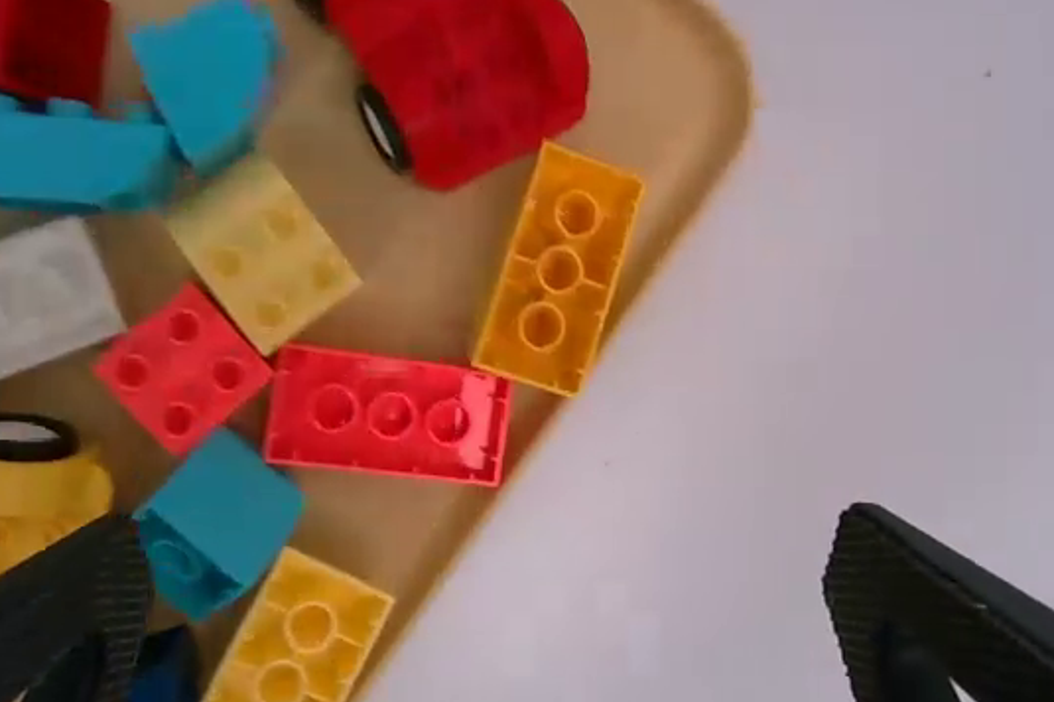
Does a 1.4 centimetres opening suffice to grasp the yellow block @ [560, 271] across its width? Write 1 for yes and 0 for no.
0
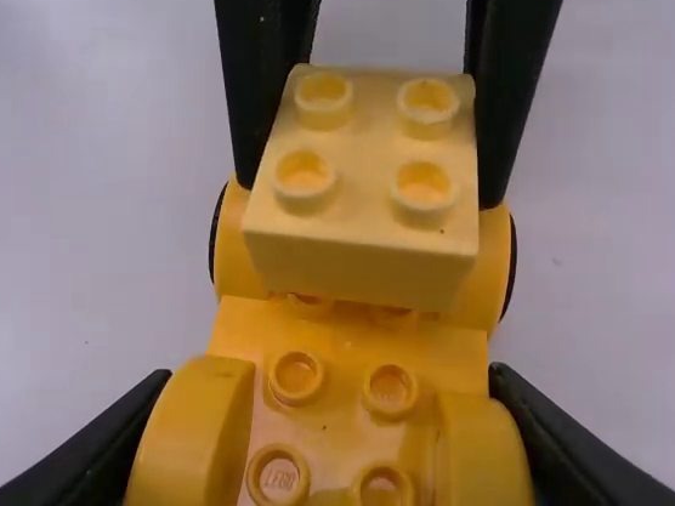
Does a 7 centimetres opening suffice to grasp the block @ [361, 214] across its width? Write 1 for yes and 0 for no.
1
